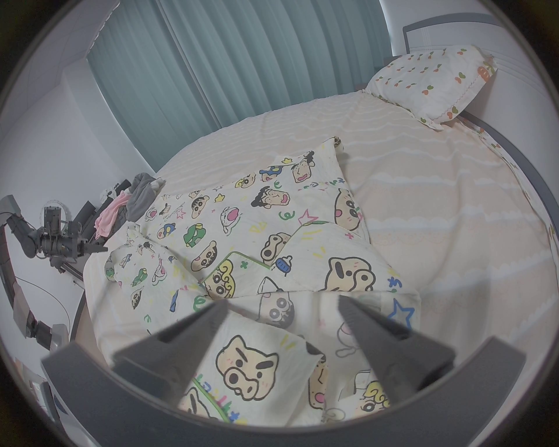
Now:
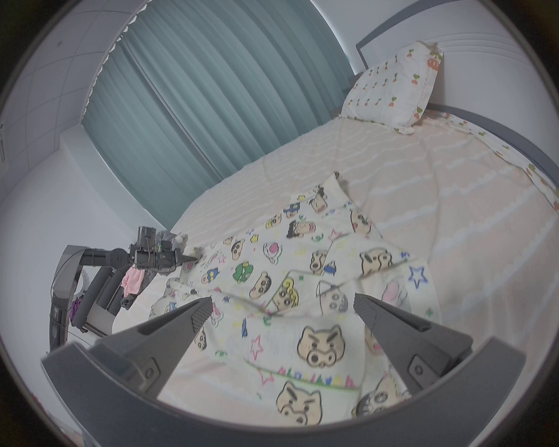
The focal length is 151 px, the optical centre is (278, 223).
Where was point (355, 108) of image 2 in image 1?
[382, 86]
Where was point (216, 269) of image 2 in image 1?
[173, 224]
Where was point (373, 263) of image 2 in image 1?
[345, 279]
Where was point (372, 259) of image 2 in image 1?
[345, 273]
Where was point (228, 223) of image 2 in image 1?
[204, 175]
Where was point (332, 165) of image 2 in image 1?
[336, 133]
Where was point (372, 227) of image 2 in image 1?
[361, 222]
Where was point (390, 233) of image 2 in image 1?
[383, 238]
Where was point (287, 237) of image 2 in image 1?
[252, 204]
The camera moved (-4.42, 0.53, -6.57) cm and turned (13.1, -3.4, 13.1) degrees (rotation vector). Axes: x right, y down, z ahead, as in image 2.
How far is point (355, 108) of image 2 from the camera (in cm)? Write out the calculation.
In image 1: (382, 86)
Lens distortion: too large to triangulate
Depth ≈ 64.1 cm
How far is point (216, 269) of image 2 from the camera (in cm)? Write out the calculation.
In image 1: (173, 224)
Lens distortion: too large to triangulate
Depth ≈ 36.6 cm
